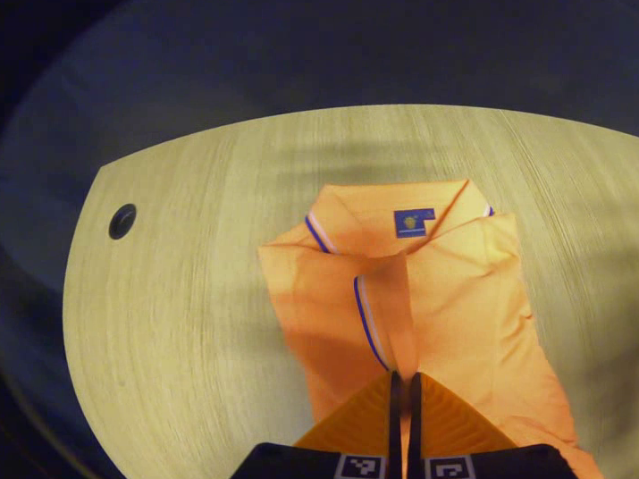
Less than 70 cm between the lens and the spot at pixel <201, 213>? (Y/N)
Y
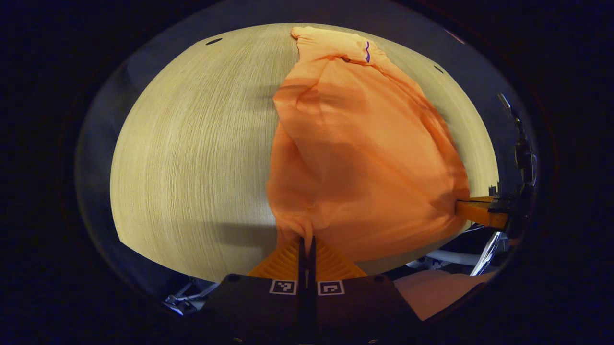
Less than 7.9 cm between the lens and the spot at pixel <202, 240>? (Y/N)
N
